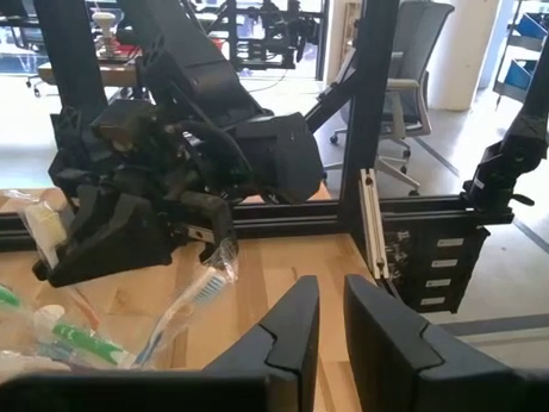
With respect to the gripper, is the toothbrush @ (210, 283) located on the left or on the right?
left
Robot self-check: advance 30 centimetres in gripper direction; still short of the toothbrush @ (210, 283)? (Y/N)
N
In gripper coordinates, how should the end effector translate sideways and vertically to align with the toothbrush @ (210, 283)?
left: 6.8 centimetres, then down: 7.0 centimetres
